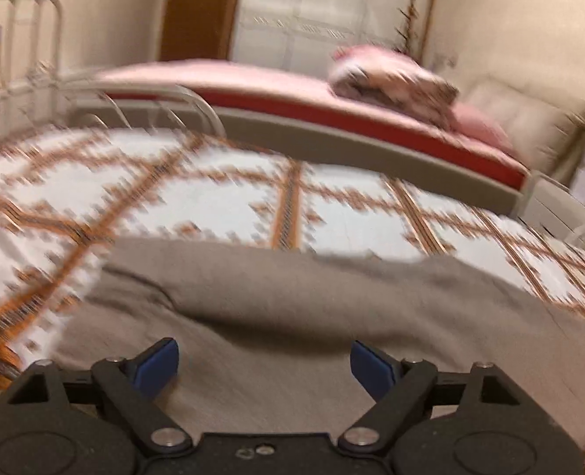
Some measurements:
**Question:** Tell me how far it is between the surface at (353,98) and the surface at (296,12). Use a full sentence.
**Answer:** As the crow flies, the surface at (353,98) to the surface at (296,12) is 260 cm.

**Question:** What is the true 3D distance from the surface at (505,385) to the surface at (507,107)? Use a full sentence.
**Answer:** distance from the surface at (505,385) to the surface at (507,107) is roughly 193 cm

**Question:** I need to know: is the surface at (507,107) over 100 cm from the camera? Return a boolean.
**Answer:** True

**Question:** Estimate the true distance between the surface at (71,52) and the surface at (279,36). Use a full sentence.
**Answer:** The real-world distance between the surface at (71,52) and the surface at (279,36) is approximately 216 cm.

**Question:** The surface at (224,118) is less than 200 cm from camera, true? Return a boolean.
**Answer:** True

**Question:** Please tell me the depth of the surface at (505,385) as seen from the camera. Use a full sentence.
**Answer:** From the lens, the surface at (505,385) is about 8 cm away.

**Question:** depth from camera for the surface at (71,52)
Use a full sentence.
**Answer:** In this image, the depth of the surface at (71,52) is roughly 200 cm.

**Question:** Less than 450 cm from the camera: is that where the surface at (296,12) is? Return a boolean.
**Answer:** True

